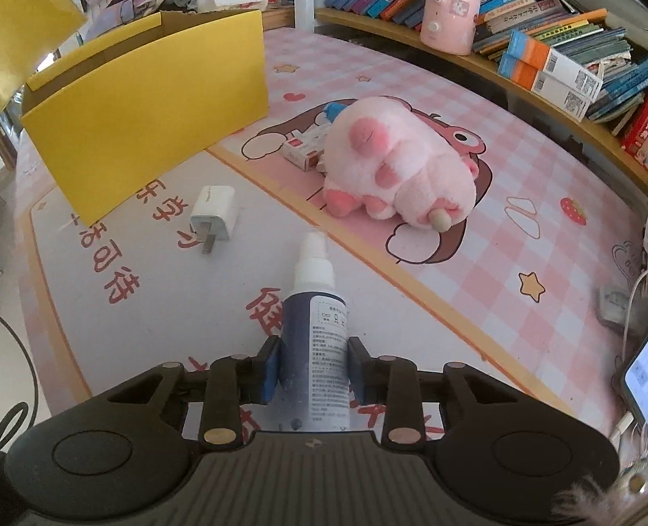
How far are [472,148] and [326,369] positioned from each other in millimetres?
280

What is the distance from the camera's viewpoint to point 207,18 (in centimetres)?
24.6

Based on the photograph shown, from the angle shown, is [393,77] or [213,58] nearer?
[213,58]

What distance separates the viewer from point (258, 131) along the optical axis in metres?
0.284

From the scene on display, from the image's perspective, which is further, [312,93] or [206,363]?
[312,93]

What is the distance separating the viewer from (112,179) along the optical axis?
0.208 m

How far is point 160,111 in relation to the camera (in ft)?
0.676

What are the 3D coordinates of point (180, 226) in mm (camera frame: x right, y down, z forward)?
(-106, -27, 214)

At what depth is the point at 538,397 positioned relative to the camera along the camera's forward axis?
149 millimetres

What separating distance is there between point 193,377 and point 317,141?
0.716 feet

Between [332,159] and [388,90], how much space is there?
22.6 centimetres

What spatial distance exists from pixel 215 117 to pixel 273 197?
10.5 centimetres

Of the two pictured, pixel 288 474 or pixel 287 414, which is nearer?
pixel 288 474

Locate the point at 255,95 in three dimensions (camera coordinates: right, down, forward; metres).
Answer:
(-0.066, -0.164, 0.270)

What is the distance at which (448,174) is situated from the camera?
0.582 ft

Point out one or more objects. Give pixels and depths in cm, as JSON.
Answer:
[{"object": "plug", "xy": [215, 216], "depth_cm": 18.6}, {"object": "counter", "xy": [406, 285], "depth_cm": 19.3}, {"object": "plush", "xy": [398, 163], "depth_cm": 16.9}, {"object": "box", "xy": [145, 113], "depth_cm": 19.7}, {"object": "dark spray bottle", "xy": [313, 339], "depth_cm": 12.1}, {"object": "carton", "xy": [305, 148], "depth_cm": 24.5}]

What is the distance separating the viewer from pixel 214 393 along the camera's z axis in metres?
0.071

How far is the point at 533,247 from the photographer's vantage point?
8.47 inches
